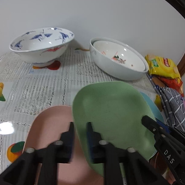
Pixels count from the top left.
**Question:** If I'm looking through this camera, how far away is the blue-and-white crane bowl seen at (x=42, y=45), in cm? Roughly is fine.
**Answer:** 25 centimetres

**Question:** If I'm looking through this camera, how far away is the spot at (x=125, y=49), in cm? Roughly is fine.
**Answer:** 32 centimetres

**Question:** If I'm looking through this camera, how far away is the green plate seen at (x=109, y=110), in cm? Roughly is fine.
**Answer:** 15 centimetres

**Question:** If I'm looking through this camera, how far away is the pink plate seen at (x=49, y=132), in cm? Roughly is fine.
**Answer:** 13 centimetres

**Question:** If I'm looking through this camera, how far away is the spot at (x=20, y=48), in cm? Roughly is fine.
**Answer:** 19 centimetres

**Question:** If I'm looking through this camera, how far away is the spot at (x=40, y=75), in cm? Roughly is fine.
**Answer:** 21 centimetres

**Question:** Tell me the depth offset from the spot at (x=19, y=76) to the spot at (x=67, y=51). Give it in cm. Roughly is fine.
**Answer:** 11 centimetres

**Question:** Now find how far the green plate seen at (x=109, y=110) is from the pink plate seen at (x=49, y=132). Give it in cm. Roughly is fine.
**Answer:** 11 centimetres

